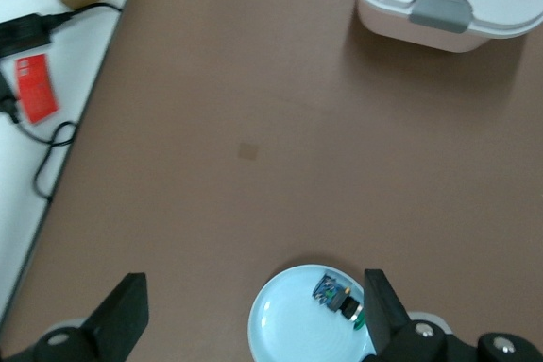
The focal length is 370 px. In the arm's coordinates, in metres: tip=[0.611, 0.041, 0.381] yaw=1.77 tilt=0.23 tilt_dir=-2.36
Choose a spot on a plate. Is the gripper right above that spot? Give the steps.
Plate: at (291, 328)
Spot straight below the gripper: (308, 206)
Error right in the image ≈ -0.028 m
Error up in the image ≈ -0.176 m
Image right, in the arm's axes = (cos(yaw), sin(yaw)) = (cos(1.77), sin(1.77)) = (-0.198, 0.980)
Image up, in the arm's axes = (-sin(yaw), cos(yaw)) = (-0.980, -0.198)
Move = error right × image right + error up × image up = -0.028 × (-0.198, 0.980) + (-0.176) × (-0.980, -0.198) = (0.178, 0.007) m
Target = tip + move = (0.611, 0.041) + (0.178, 0.007) = (0.789, 0.048) m
Length of the move = √(0.178² + 0.007²) = 0.178 m
Lined up (within 0.02 m)? 0.178 ≥ 0.02, so no
